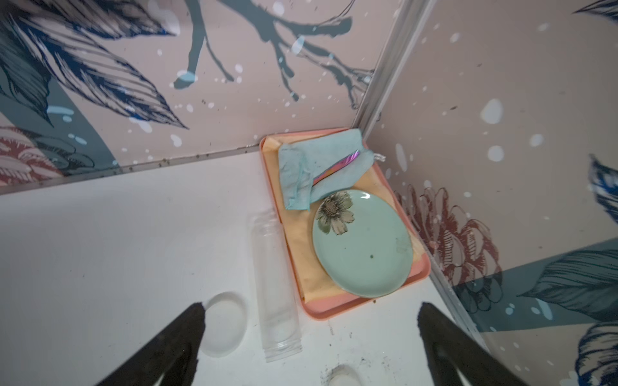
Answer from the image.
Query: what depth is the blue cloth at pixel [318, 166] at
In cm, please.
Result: approx. 49.6 centimeters
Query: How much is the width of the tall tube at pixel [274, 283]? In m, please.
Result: approx. 0.061 meters
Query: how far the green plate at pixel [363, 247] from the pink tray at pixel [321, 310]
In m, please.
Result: approx. 0.132 meters
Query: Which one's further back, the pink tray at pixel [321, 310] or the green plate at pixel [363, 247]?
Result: the green plate
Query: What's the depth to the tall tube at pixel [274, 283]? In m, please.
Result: approx. 0.364 meters
